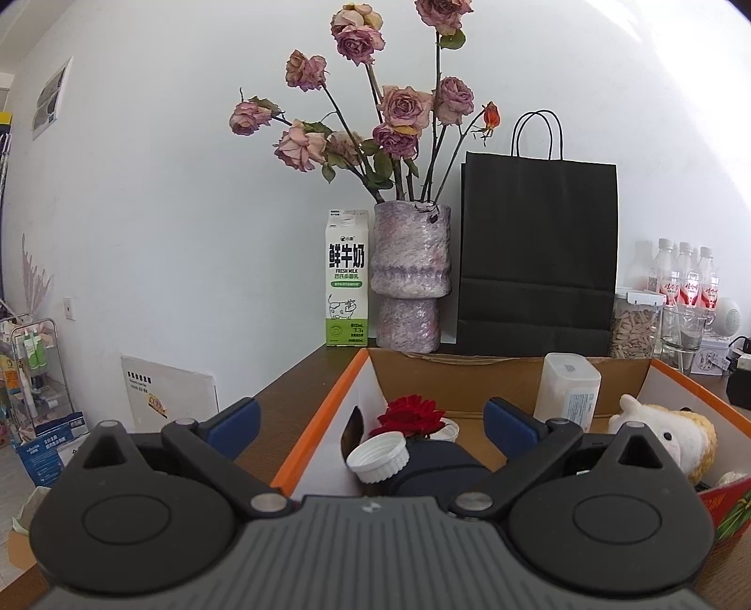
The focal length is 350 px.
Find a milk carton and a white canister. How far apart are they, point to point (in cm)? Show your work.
Milk carton: pixel (346, 278), depth: about 58.3 cm
White canister: pixel (570, 386), depth: about 23.8 cm
Offset in the image plane: about 22.9 cm
Depth offset = 58.3 - 23.8 = 34.5 cm
Distance = sqrt(offset in the image plane^2 + depth offset^2) = sqrt(22.9^2 + 34.5^2) = 41.4 cm
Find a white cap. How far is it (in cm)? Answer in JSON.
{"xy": [378, 456], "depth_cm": 20.8}
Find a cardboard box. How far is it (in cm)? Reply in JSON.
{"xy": [324, 408], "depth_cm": 21.7}
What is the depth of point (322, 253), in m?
0.69
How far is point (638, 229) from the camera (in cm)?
52.1
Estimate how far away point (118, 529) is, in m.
0.04
